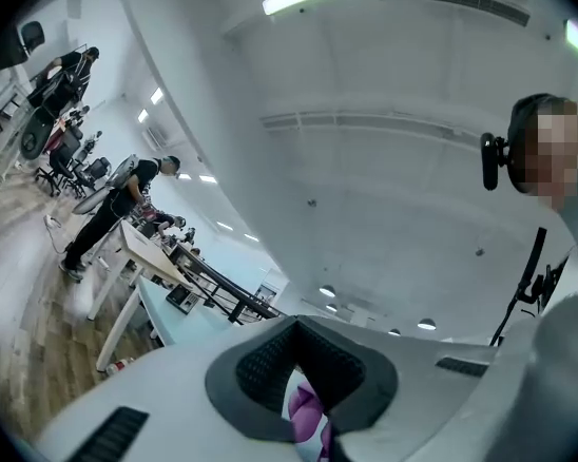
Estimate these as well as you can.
1. Is the spot at [322, 261] less than 2 meters out from the lens? Reply YES or NO.
NO
2. Range to the spot at [321, 263]? Use m. Tell me briefly.
Its depth is about 5.09 meters.
3. Of the spot at [293, 239] and the spot at [430, 218], which lies nearer to the camera? Tell me briefly.
Looks like the spot at [430, 218].
4. Depth of the spot at [268, 88] from the viewer? Use m. Tell me briefly.
About 1.97 meters.
5. Judging from the image, how far is the spot at [327, 265] from the spot at [430, 218]? Use m. Tell me briefly.
Approximately 3.36 meters.
6. What's the distance from my viewpoint to the spot at [327, 265]? Use m. Tell me briefly.
Looks like 5.01 meters.
